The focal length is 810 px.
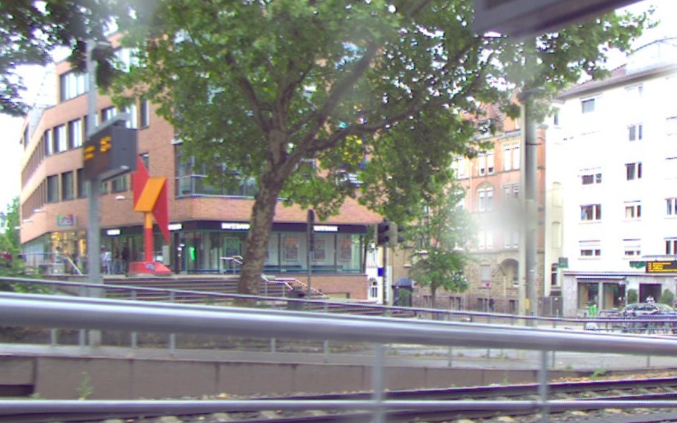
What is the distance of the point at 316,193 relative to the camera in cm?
2731

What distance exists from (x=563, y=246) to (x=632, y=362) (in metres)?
53.0

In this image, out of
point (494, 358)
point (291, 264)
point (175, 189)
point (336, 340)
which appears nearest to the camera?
point (494, 358)

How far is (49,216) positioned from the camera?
58.3 metres

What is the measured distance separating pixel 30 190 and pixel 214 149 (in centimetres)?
5240

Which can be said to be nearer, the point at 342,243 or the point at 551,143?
the point at 342,243

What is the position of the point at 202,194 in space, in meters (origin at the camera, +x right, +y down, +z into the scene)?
(-7.17, -0.81, 43.33)

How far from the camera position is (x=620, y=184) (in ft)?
204

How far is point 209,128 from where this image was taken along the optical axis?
74.2 feet

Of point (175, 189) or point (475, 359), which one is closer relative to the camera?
point (475, 359)

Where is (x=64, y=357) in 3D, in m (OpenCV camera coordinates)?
(-3.45, 1.77, 10.15)

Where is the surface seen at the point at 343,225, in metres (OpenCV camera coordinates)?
(0.29, 0.88, 49.63)

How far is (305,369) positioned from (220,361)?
54.3 inches

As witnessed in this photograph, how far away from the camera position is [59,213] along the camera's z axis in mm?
54506

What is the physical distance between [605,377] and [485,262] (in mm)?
62587

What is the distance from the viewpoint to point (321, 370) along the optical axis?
1196cm

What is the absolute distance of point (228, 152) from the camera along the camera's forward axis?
1023 inches

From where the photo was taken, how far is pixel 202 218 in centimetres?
4507

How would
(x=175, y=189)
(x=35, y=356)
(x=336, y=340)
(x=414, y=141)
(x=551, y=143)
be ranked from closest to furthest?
(x=35, y=356), (x=336, y=340), (x=414, y=141), (x=175, y=189), (x=551, y=143)

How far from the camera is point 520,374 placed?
13852mm

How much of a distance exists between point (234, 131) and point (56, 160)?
121 feet

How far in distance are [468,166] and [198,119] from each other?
193ft

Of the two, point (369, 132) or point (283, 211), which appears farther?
point (283, 211)
